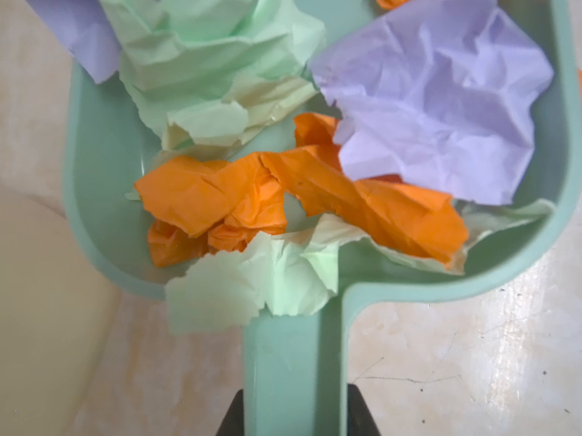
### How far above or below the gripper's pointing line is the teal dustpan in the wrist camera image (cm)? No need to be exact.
That's 3cm up, gripper frame.

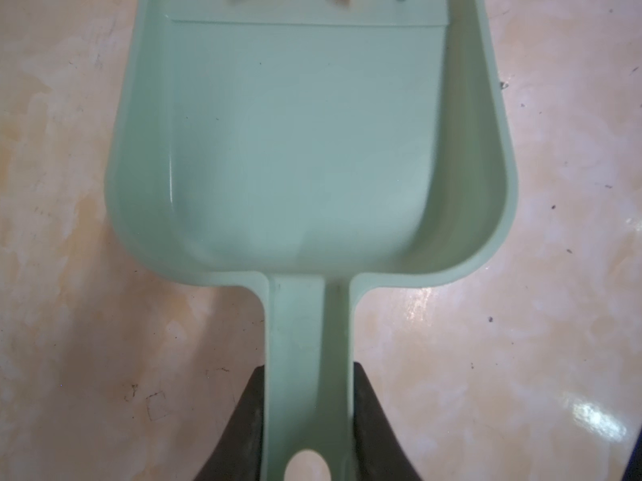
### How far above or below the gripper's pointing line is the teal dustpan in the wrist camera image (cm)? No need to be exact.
That's 5cm up, gripper frame.

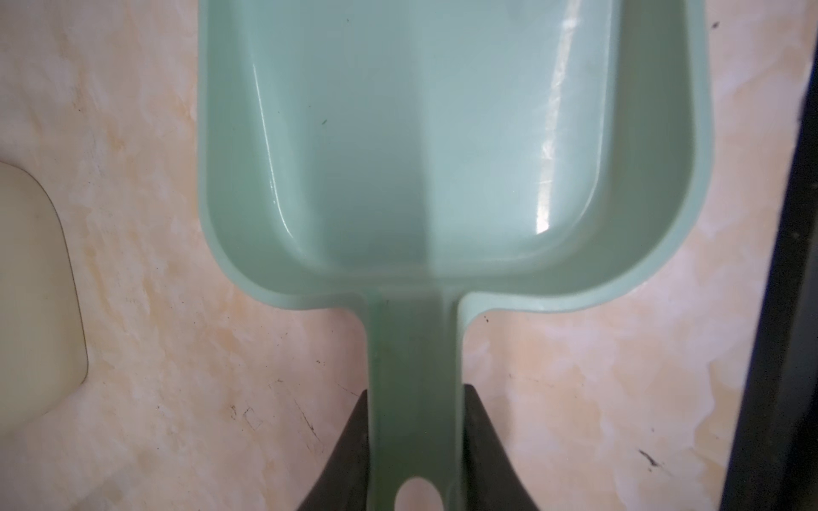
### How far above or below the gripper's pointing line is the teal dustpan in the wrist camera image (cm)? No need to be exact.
That's 7cm up, gripper frame.

